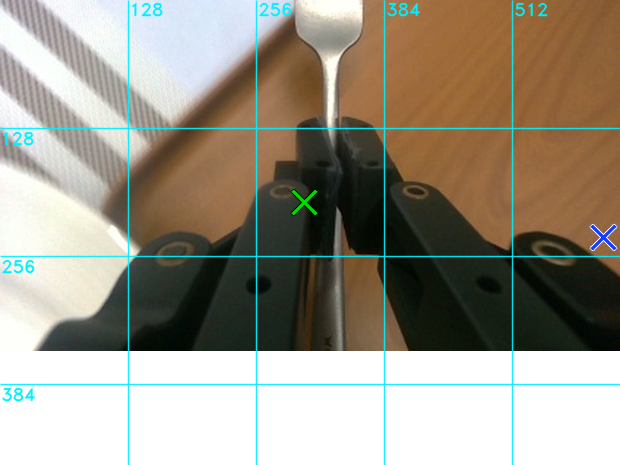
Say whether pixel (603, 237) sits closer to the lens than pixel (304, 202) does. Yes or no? no
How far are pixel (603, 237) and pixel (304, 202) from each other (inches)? 6.4 inches
